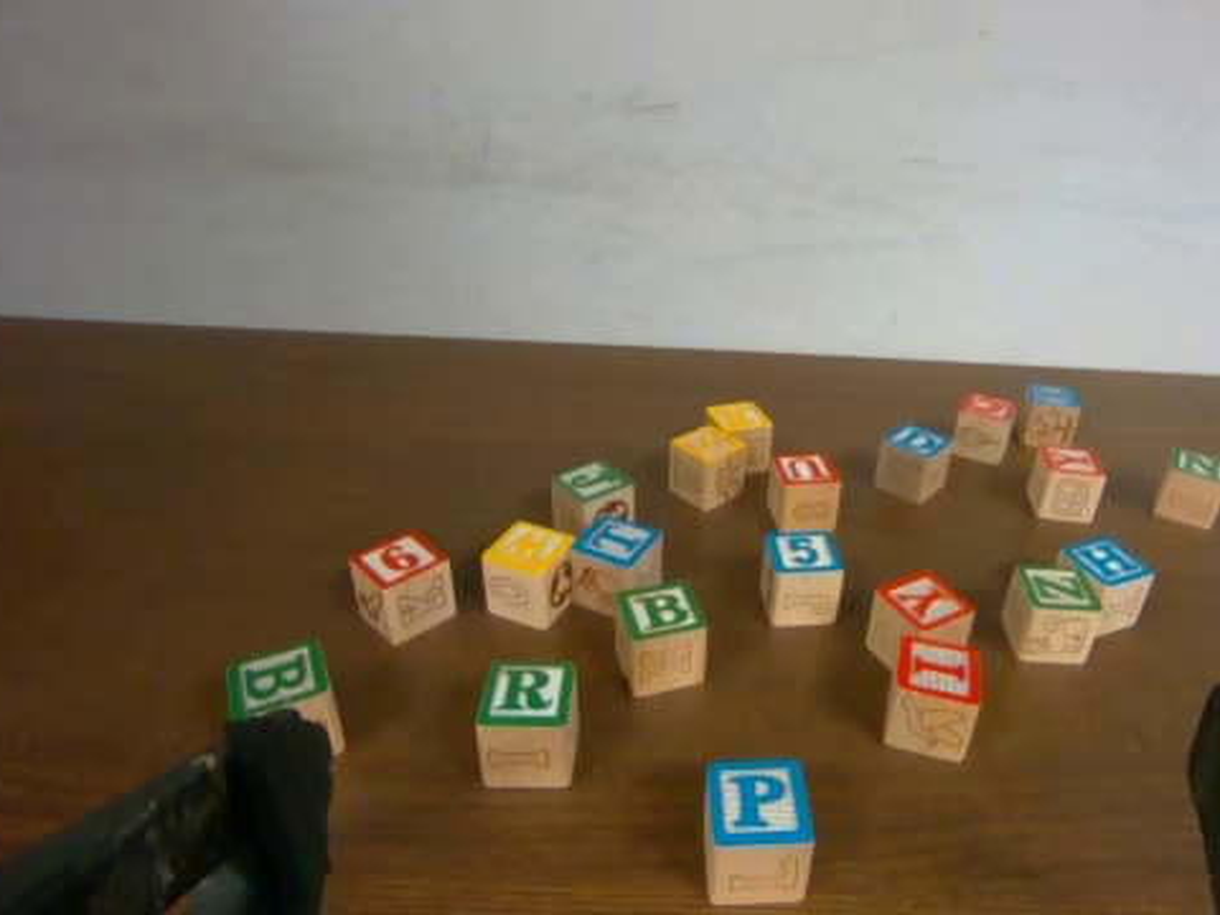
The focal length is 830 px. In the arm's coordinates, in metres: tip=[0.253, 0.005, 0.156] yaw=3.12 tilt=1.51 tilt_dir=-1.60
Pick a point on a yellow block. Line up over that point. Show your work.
Yellow block: at (535, 547)
Going straight down, the gripper lands: below the image
Gap right in the image ≈ -0.077 m
Gap up in the image ≈ 0.223 m
Image right, in the arm's axes = (cos(yaw), sin(yaw)) = (cos(3.12), sin(3.12)) = (-1.000, 0.022)
Image up, in the arm's axes = (-sin(yaw), cos(yaw)) = (-0.022, -1.000)
Move = gap right * image right + gap up * image up = -0.077 * (-1.000, 0.022) + 0.223 * (-0.022, -1.000) = (0.072, -0.225) m
Target = tip + move = (0.253, 0.005) + (0.072, -0.225) = (0.325, -0.220) m
Distance to move = sqrt(0.072^2 + (-0.225)^2) = 0.236 m
Lined up to begin with (within 0.02 m)? 0.236 >= 0.02, so no
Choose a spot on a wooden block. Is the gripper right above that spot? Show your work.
Wooden block: at (527, 723)
Going straight down, the gripper lands: below the image
Gap right in the image ≈ -0.060 m
Gap up in the image ≈ 0.128 m
Image right, in the arm's axes = (cos(yaw), sin(yaw)) = (cos(3.12), sin(3.12)) = (-1.000, 0.022)
Image up, in the arm's axes = (-sin(yaw), cos(yaw)) = (-0.022, -1.000)
Move = gap right * image right + gap up * image up = -0.060 * (-1.000, 0.022) + 0.128 * (-0.022, -1.000) = (0.057, -0.129) m
Target = tip + move = (0.253, 0.005) + (0.057, -0.129) = (0.310, -0.124) m
Distance to move = sqrt(0.057^2 + (-0.129)^2) = 0.141 m
Lined up (within 0.02 m)? 0.141 >= 0.02, so no
